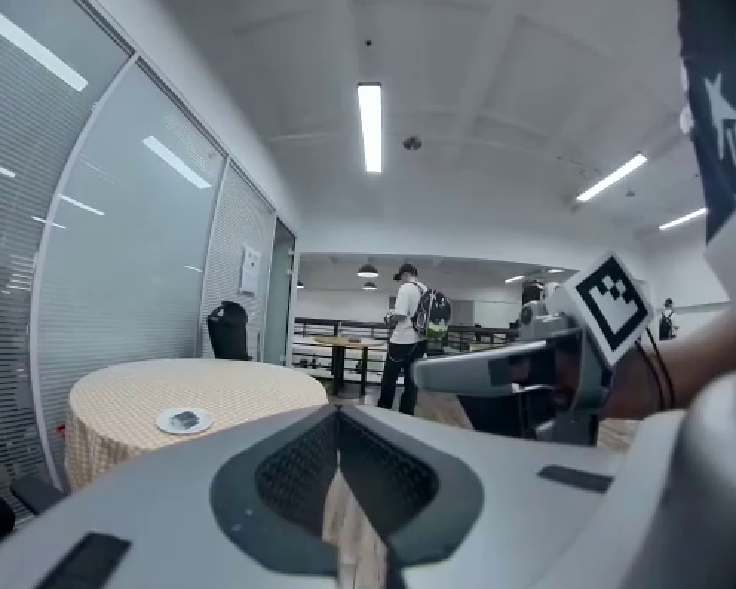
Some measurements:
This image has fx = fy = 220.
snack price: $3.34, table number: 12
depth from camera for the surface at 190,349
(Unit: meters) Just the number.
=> 1.24
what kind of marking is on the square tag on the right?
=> it has a blocky black and white pattern, like a fiducial marker.
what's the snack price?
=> the snack price is $3.34.
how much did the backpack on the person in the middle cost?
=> i can't tell what the backpack cost from a photo.
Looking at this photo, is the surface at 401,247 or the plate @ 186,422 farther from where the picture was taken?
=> surface at 401,247
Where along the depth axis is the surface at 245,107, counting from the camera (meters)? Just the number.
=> 1.61
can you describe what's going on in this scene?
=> it's a wide-angle view of a white indoor space with bright strip lights and glass partitions on the left. a round table with a checkered cloth holds a white plate, and a person in a white top and dark cap stands further back. gray gripper hardware fills the foreground, with another device and someone's arm on the right.
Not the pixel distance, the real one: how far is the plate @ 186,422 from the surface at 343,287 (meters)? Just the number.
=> 4.85
